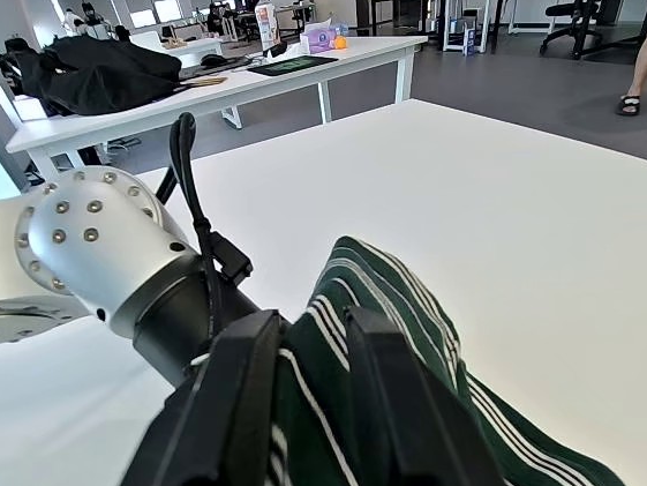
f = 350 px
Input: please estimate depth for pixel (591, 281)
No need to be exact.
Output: 23 centimeters
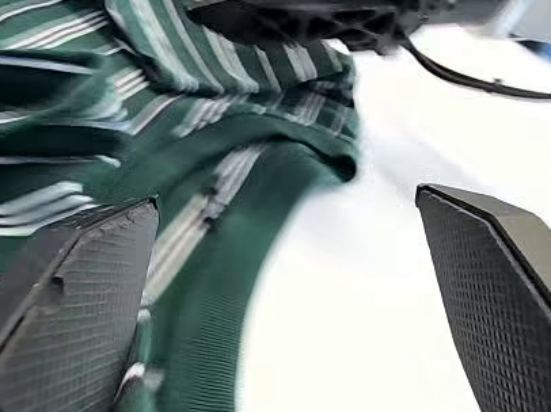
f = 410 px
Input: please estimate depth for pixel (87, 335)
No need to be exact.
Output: 7 centimeters
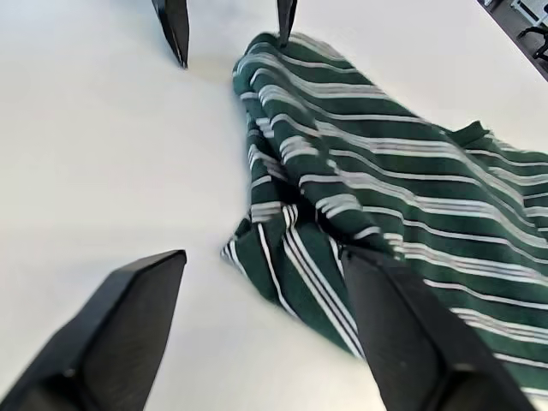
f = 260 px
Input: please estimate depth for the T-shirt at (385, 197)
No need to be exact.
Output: 17 centimeters
